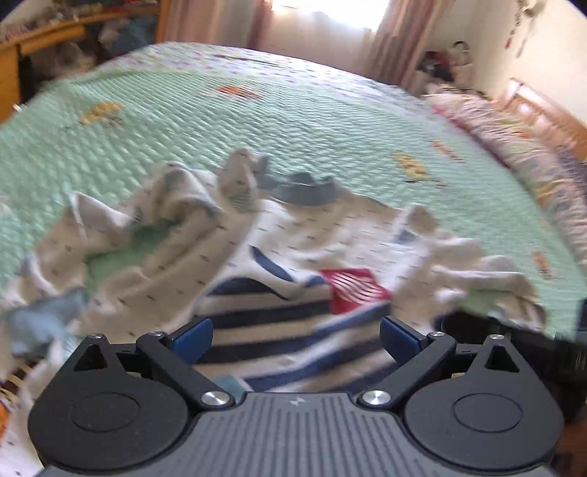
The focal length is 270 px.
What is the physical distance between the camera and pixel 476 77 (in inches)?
63.79

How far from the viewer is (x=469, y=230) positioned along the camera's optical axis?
0.374m

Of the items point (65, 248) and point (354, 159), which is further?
point (354, 159)

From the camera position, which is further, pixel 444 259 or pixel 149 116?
pixel 149 116

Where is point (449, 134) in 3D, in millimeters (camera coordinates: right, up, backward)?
(595, 465, -875)

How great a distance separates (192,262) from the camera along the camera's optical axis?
0.187 m

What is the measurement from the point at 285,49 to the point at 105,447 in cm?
239.6

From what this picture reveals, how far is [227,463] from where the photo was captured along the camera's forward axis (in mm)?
41

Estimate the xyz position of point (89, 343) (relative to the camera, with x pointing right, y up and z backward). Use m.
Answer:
(-0.076, -0.033, -0.076)

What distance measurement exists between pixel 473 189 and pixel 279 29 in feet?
6.655

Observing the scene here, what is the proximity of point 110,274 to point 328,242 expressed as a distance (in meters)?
0.193

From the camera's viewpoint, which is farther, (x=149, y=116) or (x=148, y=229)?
(x=149, y=116)

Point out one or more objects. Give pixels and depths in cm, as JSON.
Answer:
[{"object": "quilt", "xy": [294, 121], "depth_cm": 46.2}, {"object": "white printed garment", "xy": [154, 272], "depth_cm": 18.3}]

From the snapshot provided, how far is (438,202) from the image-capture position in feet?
1.323

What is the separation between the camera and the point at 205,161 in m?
0.306

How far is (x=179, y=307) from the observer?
17.4 centimetres

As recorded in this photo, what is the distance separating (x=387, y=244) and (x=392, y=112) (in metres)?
0.724

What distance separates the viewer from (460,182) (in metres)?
0.510
